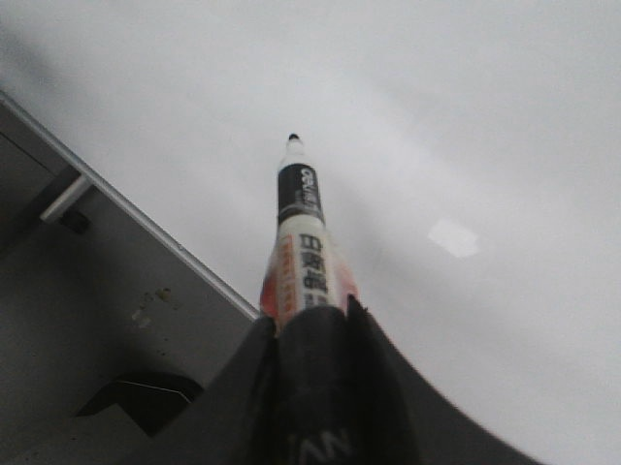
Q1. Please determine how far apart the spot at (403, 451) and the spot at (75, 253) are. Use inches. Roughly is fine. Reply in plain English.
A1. A string stretched from the spot at (403, 451) to the spot at (75, 253) would measure 53 inches.

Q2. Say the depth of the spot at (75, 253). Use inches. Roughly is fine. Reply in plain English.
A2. From the viewpoint of this photo, the spot at (75, 253) is 49 inches away.

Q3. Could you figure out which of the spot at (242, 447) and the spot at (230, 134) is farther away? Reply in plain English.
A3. In this photo, of the spot at (242, 447) and the spot at (230, 134), the more distant one is the spot at (230, 134).

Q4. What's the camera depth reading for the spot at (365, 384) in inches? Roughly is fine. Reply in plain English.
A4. The scene depth at the spot at (365, 384) is 3 inches.

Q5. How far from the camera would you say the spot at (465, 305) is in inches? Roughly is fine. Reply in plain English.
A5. The image puts the spot at (465, 305) at a depth of 12 inches.

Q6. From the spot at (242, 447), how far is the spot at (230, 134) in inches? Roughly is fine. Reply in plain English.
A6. A straight line from the spot at (242, 447) to the spot at (230, 134) would be 12 inches long.

